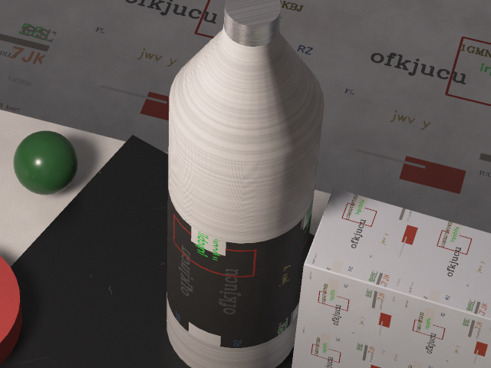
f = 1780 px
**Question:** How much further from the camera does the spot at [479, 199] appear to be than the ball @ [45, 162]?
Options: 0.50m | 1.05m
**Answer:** 1.05m

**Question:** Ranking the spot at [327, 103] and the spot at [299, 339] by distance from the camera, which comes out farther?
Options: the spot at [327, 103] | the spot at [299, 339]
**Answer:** the spot at [327, 103]

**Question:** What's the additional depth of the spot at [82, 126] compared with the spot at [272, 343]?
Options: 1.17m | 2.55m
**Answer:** 1.17m

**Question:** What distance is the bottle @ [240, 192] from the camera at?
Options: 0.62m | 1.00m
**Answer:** 1.00m

